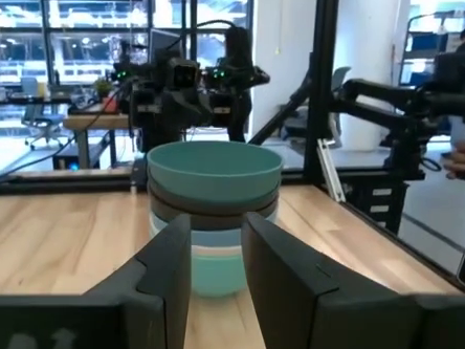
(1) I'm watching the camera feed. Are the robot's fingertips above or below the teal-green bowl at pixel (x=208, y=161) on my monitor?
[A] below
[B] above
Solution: A
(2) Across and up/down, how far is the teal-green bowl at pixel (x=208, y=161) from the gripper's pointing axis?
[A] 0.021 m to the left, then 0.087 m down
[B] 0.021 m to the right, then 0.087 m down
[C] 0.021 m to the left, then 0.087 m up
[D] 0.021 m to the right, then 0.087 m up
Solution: B
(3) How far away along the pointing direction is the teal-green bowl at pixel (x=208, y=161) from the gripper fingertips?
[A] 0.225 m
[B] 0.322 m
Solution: B
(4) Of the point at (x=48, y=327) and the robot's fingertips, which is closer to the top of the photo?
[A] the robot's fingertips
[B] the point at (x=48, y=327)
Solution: A
